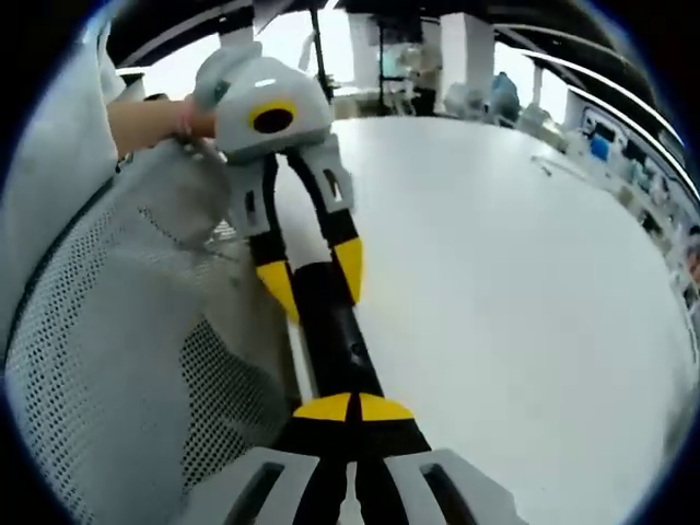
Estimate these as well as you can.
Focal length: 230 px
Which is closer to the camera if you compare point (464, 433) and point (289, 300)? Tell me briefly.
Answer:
Point (464, 433) is in front.
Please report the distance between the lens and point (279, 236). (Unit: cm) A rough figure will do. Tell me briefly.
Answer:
Approximately 17 centimeters.
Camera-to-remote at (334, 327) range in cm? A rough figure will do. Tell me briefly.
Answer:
Depth: 15 centimeters.
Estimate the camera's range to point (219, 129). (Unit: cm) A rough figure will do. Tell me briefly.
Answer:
Roughly 10 centimeters.
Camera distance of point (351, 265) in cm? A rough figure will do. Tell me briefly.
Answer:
Approximately 17 centimeters.
